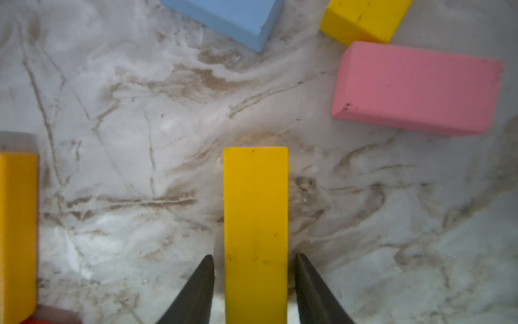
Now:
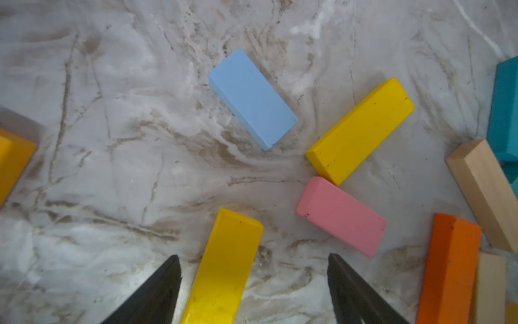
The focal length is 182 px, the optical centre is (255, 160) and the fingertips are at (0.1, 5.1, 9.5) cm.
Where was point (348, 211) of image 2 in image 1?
[419, 71]
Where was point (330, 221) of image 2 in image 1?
[391, 99]
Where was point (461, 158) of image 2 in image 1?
out of view
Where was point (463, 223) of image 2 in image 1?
out of view
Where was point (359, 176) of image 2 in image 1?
[422, 19]
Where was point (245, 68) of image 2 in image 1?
out of view
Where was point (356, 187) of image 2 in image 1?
[423, 41]
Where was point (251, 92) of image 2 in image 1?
out of view
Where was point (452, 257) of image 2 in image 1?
out of view
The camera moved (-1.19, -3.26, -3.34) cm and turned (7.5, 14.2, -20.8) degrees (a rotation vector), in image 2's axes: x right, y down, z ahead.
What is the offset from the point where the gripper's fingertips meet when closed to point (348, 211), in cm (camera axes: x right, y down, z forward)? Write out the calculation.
Match in image 1: (419, 71)
Lens distortion: small, but non-square pixels can throw off triangulation
Depth by eye ≈ 12.5 cm
Right of the camera ≈ 6.4 cm
Down from the camera ≈ 3.2 cm
From the fingertips = (right, down, depth) - fingertips = (6.4, 3.2, 12.5) - (0.1, 5.1, 9.5) = (6.3, -1.9, 3.0) cm
Between the fingers? no
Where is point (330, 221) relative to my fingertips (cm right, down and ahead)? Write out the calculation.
Match in image 1: (391, 99)
Lens distortion: small, but non-square pixels can throw off triangulation
Depth by eye ≈ 12.2 cm
Right of the camera ≈ 5.1 cm
Down from the camera ≈ 3.8 cm
From the fingertips = (right, down, depth) - fingertips = (5.1, 3.8, 12.2) - (0.1, 5.1, 9.5) = (5.0, -1.3, 2.7) cm
Between the fingers? no
